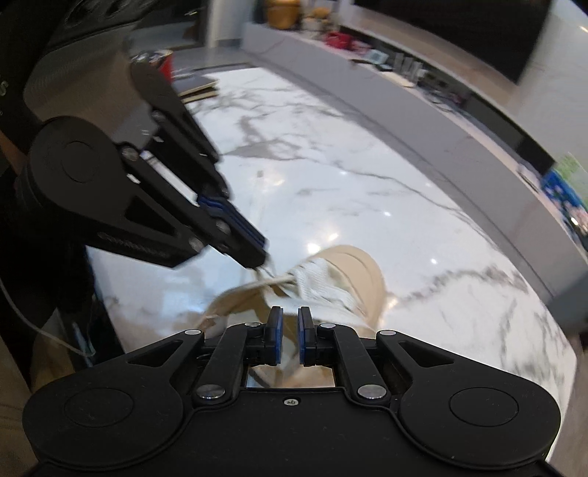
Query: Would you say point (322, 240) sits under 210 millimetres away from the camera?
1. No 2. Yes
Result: 1
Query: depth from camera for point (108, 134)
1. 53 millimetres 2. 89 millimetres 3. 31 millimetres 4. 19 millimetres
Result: 2
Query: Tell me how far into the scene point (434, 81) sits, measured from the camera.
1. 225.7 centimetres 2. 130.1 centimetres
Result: 2
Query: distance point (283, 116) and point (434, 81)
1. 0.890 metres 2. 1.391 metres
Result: 2
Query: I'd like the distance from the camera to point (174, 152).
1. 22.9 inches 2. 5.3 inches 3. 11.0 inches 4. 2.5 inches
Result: 2
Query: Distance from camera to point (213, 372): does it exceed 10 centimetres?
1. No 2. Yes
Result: 1
